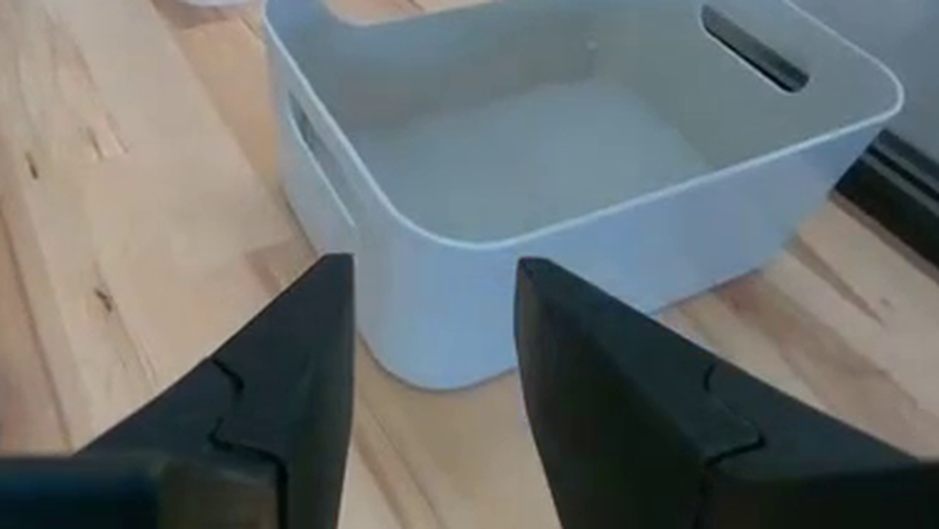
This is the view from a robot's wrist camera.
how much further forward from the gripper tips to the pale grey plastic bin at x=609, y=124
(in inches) 10.2 in in the pointing direction.
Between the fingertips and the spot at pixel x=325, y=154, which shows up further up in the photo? The spot at pixel x=325, y=154 is further up in the photo.
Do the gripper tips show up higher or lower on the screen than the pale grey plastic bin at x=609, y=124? The gripper tips are lower in the camera image.
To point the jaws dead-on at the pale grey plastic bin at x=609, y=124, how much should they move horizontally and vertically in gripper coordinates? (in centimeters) Shift 10.5 cm to the right and 6.5 cm down.
